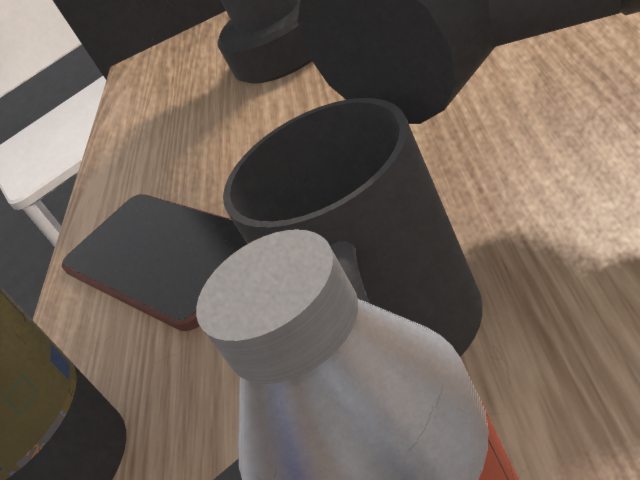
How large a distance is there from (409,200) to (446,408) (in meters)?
0.120

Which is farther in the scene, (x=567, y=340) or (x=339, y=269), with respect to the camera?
(x=567, y=340)

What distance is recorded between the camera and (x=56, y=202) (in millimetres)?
2780

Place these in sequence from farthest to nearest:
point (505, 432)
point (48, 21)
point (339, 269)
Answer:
point (48, 21) > point (505, 432) > point (339, 269)

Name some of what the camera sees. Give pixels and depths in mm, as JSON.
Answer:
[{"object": "mug", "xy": [368, 220], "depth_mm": 261}]

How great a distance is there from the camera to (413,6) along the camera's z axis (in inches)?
10.44

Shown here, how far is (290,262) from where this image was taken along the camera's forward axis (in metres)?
0.153

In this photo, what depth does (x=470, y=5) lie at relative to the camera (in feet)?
0.904

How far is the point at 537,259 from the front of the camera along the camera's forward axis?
0.332 m

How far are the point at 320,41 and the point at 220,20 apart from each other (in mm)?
470

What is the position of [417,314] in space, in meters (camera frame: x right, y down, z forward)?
(0.036, 0.028, 0.289)

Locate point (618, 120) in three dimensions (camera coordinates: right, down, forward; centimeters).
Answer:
(14.7, -5.9, 37.9)

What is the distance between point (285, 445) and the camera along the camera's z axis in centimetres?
15.6

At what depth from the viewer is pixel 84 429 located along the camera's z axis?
0.330 meters

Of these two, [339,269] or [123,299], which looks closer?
[339,269]

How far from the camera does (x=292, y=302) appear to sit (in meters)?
0.144

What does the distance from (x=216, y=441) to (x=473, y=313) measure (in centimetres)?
12.2

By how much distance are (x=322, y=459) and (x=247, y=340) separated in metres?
0.031
